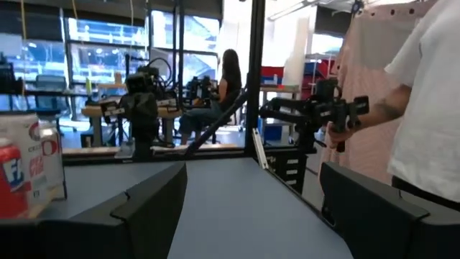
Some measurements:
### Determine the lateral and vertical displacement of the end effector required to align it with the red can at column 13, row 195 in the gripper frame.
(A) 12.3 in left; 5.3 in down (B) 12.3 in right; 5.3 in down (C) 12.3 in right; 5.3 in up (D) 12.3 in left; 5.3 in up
(A)

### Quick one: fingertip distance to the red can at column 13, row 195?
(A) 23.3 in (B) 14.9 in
(B)

